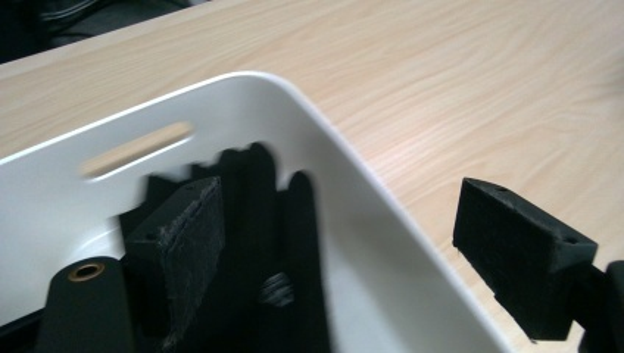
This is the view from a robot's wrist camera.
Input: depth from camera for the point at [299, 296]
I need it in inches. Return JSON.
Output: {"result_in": 8.5}
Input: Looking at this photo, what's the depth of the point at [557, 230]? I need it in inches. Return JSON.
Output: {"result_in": 2.6}
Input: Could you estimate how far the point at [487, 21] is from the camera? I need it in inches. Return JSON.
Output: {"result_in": 15.9}
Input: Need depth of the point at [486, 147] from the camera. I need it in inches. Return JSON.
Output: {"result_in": 12.1}
